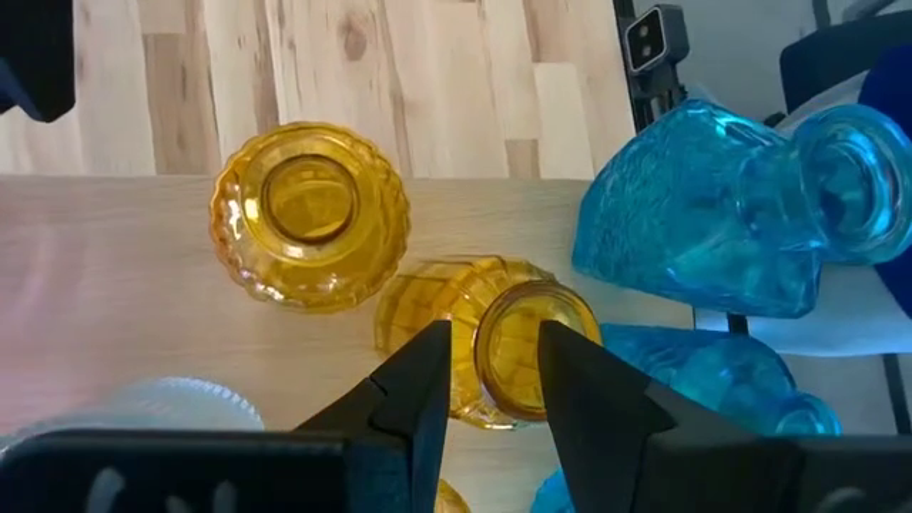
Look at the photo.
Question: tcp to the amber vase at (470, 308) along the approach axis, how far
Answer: About 0.9 centimetres

